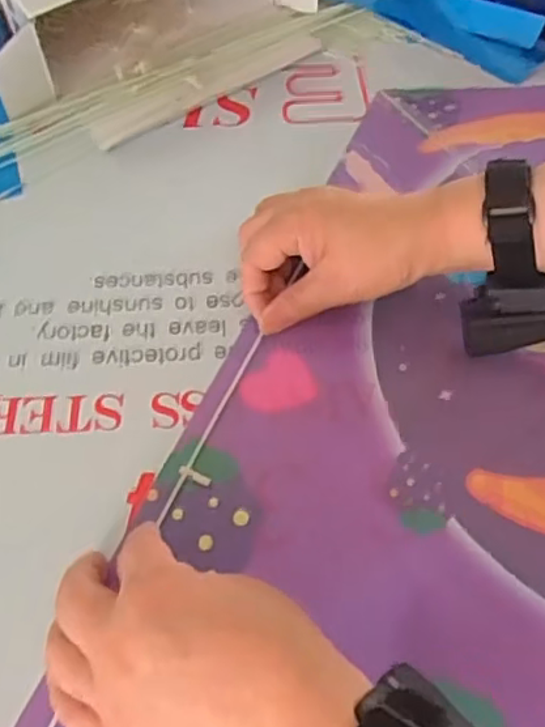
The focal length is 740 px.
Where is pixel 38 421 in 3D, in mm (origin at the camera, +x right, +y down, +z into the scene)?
(-131, 32, 421)

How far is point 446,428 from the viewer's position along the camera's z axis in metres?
0.417

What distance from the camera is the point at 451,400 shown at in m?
0.425

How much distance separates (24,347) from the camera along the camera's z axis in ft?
1.454

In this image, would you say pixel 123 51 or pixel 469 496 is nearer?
pixel 469 496

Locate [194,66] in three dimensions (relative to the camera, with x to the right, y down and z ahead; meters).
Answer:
(-0.061, -0.231, 0.550)

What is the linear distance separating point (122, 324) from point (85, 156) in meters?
0.151

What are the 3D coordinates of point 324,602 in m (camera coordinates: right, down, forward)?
(0.025, 0.113, 0.374)

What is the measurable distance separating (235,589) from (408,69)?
1.394 feet

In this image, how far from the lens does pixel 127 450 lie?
0.412 meters

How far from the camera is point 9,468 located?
41.0 centimetres

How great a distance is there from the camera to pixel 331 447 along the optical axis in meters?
0.414

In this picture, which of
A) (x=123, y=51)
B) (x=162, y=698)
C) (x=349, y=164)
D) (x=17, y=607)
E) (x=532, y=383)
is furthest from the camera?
(x=123, y=51)

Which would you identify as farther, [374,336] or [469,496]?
[374,336]

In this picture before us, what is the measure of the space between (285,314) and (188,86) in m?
0.225

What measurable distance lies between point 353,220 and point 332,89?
20.5cm

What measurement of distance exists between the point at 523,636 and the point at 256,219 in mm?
264

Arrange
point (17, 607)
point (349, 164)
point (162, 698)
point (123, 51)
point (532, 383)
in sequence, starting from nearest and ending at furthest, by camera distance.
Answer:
point (162, 698) < point (17, 607) < point (532, 383) < point (349, 164) < point (123, 51)

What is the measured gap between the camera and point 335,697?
0.280m

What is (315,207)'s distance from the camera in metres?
0.412

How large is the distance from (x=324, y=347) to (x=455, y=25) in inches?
12.62

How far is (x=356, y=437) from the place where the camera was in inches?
16.39

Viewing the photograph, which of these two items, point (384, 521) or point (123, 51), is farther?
point (123, 51)
